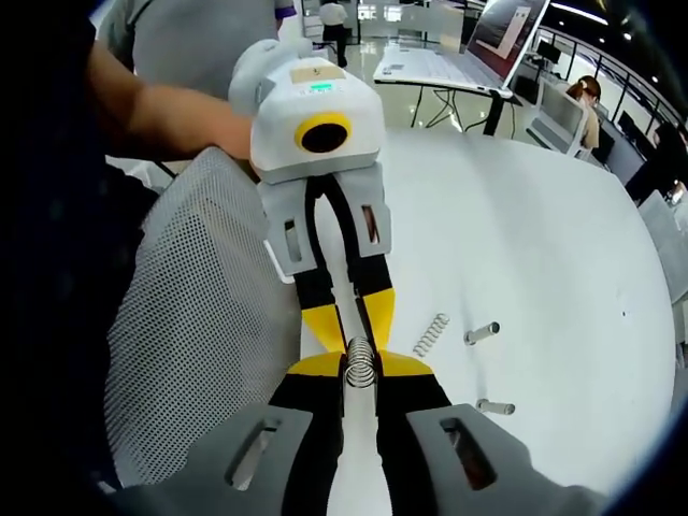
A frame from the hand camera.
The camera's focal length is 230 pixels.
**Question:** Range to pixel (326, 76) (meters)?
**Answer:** 0.076 meters

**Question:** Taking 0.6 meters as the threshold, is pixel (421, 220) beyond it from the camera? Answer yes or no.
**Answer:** no

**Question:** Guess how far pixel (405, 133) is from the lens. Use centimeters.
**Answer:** 43.2 centimeters

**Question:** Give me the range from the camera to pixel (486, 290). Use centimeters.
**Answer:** 24.8 centimeters

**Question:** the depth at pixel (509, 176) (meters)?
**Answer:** 0.357 meters

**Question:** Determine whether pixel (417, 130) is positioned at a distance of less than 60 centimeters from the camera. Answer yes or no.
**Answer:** yes

